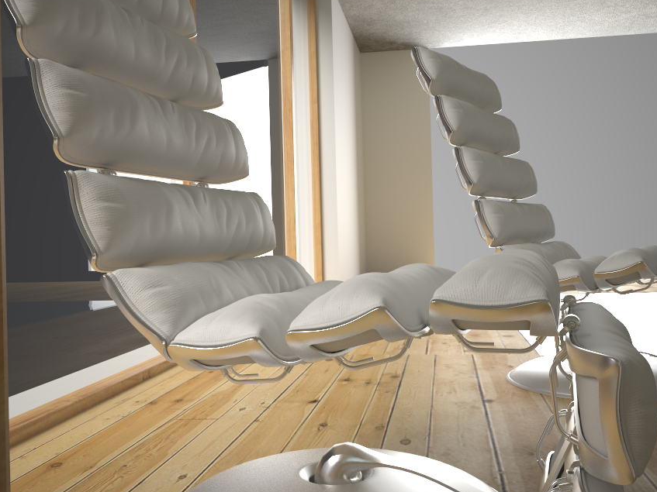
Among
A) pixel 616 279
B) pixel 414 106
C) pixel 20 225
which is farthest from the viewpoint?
pixel 414 106

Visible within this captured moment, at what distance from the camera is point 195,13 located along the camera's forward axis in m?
2.66

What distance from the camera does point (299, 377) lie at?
6.91ft

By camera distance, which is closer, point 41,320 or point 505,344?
point 41,320

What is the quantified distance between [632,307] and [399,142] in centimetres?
408

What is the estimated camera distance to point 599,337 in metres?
0.80

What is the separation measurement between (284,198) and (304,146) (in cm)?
82

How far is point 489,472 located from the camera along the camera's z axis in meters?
1.23

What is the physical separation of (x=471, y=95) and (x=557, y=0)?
4.42 m

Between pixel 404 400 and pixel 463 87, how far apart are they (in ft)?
3.14

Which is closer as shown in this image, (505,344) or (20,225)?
(20,225)

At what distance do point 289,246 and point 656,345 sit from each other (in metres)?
2.37

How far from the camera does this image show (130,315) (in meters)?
0.84

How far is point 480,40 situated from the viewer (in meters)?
7.13

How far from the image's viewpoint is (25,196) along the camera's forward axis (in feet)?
5.16

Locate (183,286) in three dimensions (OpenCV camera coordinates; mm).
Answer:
(-188, 52, 893)

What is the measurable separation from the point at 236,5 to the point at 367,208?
4366 millimetres

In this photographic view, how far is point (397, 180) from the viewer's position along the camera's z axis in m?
7.45

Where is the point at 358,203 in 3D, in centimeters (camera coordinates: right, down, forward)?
(31, -43, 695)

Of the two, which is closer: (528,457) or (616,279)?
(528,457)

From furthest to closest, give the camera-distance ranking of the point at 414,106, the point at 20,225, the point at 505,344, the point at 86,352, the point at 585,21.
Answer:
the point at 414,106, the point at 585,21, the point at 505,344, the point at 86,352, the point at 20,225

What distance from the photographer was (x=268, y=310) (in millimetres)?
863

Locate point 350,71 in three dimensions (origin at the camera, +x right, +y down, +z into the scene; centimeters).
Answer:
(22, -168, 659)
